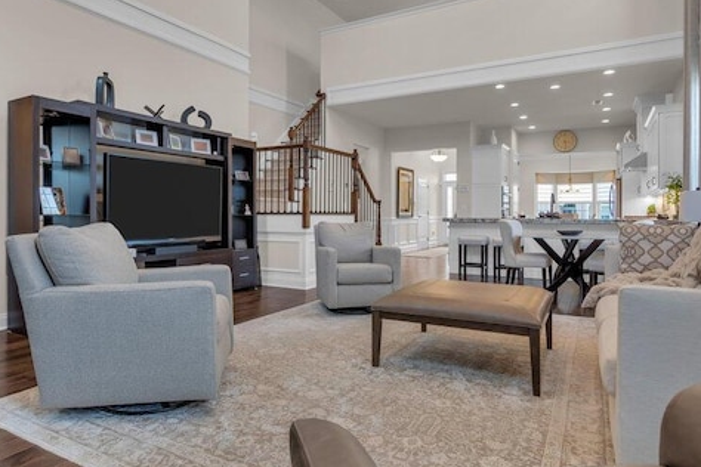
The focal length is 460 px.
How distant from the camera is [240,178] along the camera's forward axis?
5900mm

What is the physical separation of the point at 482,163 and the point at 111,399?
8.45 m

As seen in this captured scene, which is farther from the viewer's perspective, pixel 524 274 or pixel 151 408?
pixel 524 274

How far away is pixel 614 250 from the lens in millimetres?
4088

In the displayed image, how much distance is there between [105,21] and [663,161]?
628 cm

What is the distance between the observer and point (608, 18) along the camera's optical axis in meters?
5.70

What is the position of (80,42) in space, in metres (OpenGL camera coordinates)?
(-2.56, 1.82, -4.26)

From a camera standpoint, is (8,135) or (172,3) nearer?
(8,135)

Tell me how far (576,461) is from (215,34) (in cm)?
588

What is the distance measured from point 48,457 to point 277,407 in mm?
939

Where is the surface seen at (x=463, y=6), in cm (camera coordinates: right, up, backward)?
(167, 335, -659)

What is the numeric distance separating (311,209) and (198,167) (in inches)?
77.9

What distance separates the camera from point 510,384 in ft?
8.39

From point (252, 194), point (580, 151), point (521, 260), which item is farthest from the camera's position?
point (580, 151)

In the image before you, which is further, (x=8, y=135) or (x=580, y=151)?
(x=580, y=151)

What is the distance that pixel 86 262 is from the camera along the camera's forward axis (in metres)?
2.17

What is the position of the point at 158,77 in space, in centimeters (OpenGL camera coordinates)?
(-215, 176, -505)

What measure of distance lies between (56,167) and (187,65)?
6.86 feet

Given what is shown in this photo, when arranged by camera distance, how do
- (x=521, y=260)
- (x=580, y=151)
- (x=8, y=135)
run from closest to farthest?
(x=8, y=135) < (x=521, y=260) < (x=580, y=151)

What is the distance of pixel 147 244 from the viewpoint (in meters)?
4.64

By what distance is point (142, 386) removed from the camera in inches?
83.4

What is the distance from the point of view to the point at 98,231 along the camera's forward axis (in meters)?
2.53

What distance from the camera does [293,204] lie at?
642cm
